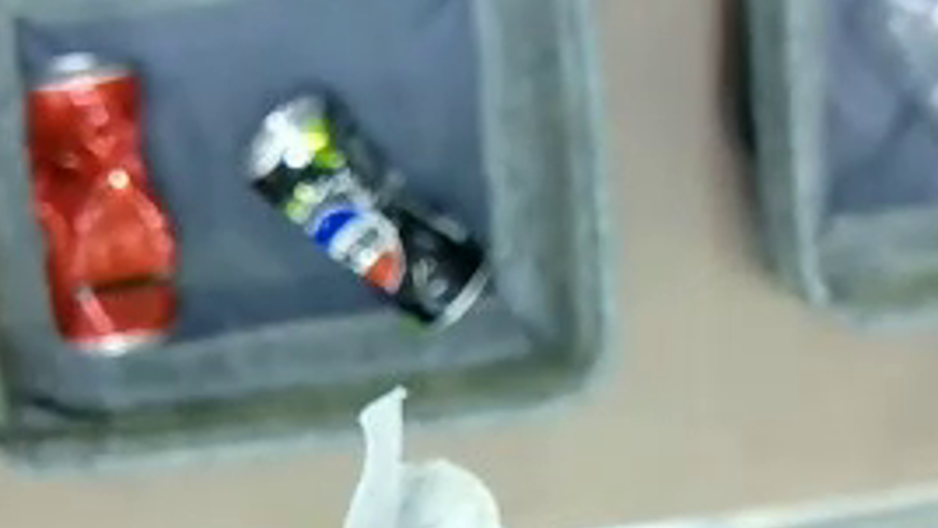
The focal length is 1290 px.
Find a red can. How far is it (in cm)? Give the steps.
Location: (113, 246)
Opposite edges: (78, 59), (126, 348)
Apparent size = sqrt((126 - 78)**2 + (348 - 59)**2) = 293 px
Actual size ~ 13.0 cm
Distance = focal length * actual size / apparent size = 1290 * 13.0 / 293 = 57.2 cm
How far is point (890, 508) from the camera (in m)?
0.815
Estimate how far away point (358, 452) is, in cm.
63.8
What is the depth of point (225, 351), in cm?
61.3
